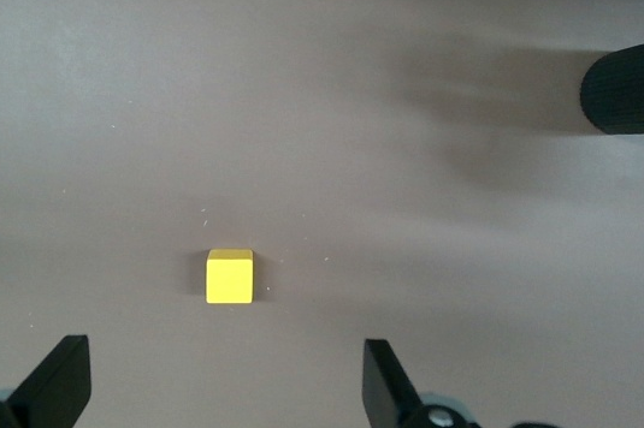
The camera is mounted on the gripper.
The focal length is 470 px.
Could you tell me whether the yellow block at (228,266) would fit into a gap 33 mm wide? No.
